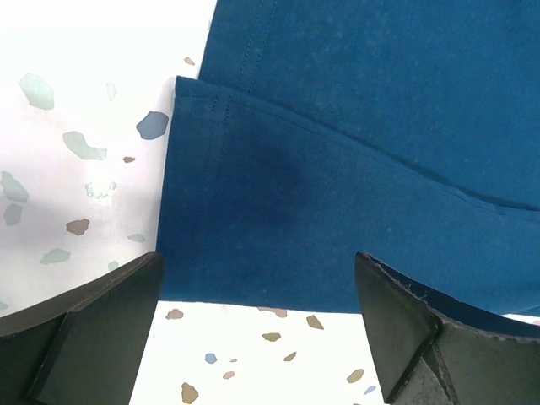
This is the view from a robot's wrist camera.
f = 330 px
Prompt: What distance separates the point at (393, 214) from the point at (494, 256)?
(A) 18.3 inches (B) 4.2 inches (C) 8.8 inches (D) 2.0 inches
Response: (B) 4.2 inches

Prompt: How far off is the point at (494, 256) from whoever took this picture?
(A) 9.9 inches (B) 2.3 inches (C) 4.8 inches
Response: (A) 9.9 inches

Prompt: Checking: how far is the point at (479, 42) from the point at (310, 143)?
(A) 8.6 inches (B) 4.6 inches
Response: (B) 4.6 inches

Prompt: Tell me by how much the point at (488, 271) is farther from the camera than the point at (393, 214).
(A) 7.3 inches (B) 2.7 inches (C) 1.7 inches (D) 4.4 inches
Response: (C) 1.7 inches

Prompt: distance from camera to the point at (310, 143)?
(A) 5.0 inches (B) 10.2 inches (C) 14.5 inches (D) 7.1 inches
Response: (D) 7.1 inches

